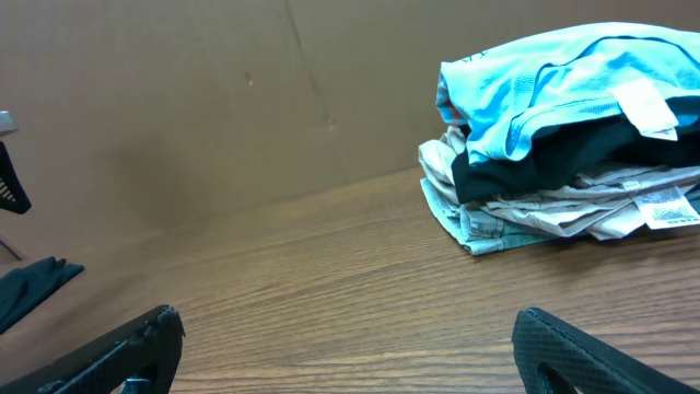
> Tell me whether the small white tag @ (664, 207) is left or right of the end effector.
right
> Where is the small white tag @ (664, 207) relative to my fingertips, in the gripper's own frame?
right 26.1 cm, down 5.8 cm, forward 19.0 cm
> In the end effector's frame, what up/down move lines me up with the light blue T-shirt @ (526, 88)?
up 2.7 cm
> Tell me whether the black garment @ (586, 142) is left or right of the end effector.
right
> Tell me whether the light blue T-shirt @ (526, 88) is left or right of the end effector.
right
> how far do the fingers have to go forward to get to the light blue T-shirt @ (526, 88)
approximately 25.8 cm
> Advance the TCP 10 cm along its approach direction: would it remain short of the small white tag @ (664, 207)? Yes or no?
yes
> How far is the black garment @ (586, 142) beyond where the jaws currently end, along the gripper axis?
approximately 21.0 cm
